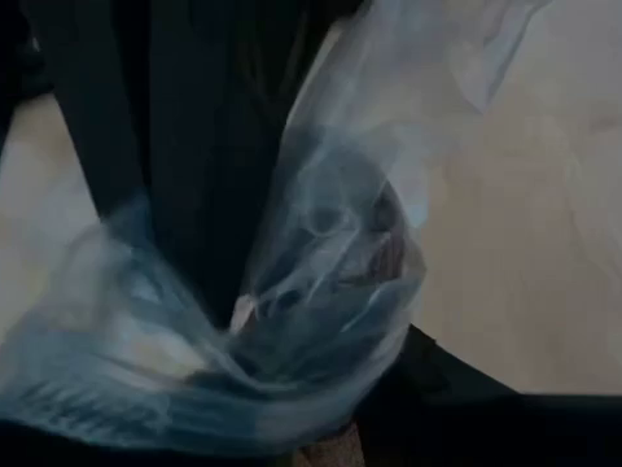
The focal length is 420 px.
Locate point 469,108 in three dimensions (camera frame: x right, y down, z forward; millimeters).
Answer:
(122, -97, 334)

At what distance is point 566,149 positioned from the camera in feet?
0.99

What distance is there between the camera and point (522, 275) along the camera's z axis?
264 mm

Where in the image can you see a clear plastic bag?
[249, 311]

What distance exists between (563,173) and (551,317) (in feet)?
0.34

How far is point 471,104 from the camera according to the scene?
1.099 ft

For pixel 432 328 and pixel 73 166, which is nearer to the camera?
pixel 432 328

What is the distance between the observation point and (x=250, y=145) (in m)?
0.06

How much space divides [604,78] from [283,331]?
0.35 m

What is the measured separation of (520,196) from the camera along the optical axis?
0.951ft

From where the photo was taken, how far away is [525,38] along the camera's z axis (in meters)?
0.36

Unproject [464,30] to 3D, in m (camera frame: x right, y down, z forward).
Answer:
(0.131, -0.174, 0.368)

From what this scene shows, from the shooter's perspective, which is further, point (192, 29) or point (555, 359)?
point (555, 359)

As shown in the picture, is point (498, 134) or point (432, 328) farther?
point (498, 134)

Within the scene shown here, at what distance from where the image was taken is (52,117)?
17.42 inches

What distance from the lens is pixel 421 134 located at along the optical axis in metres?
0.33

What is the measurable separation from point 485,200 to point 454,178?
2.7cm

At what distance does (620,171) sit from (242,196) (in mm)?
306
